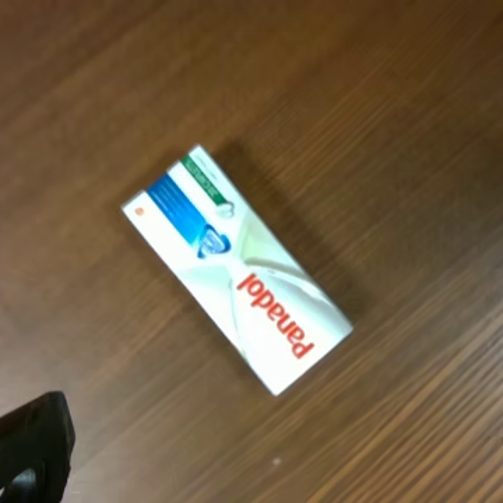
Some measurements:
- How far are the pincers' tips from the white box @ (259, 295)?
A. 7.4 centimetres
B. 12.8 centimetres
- B. 12.8 centimetres
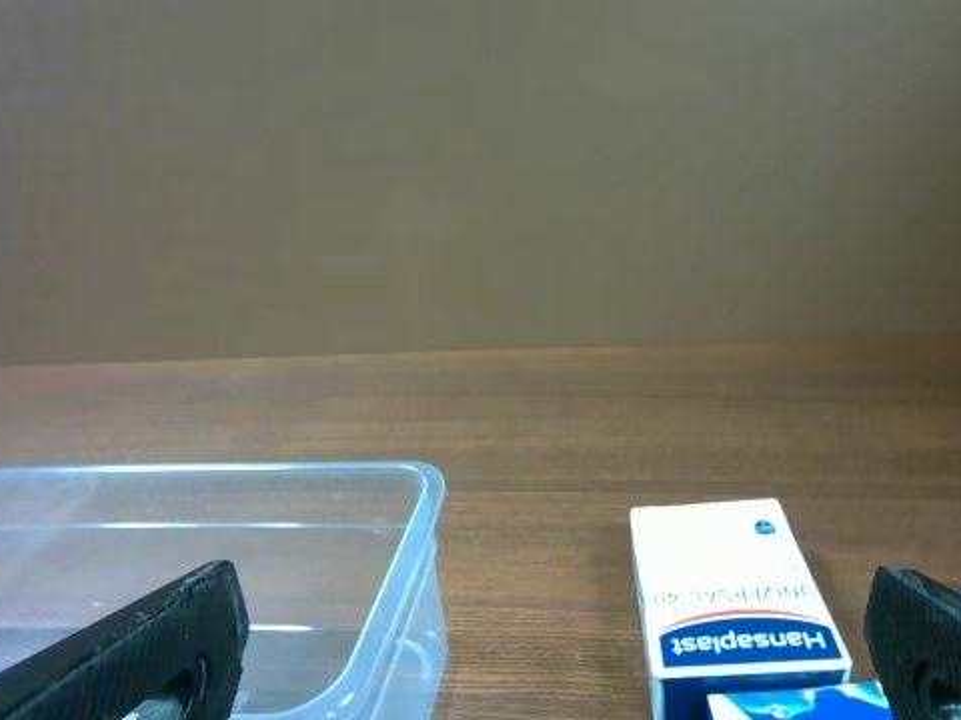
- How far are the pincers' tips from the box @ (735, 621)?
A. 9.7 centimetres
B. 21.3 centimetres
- B. 21.3 centimetres
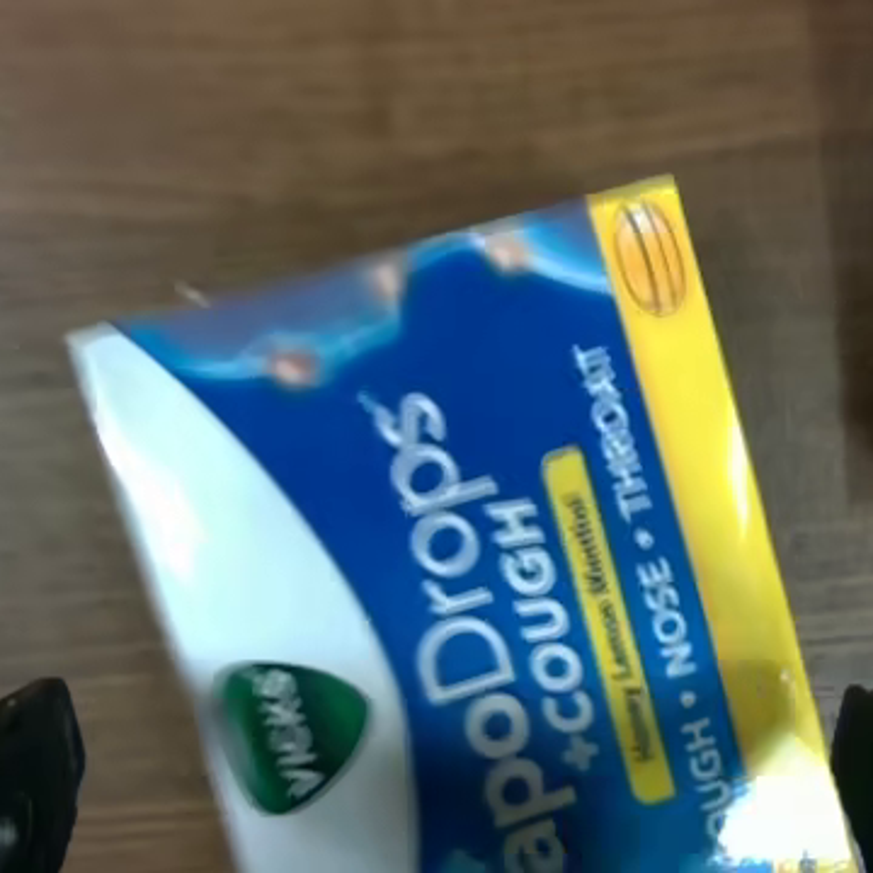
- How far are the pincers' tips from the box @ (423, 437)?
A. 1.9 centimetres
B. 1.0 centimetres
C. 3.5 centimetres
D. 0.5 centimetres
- C. 3.5 centimetres
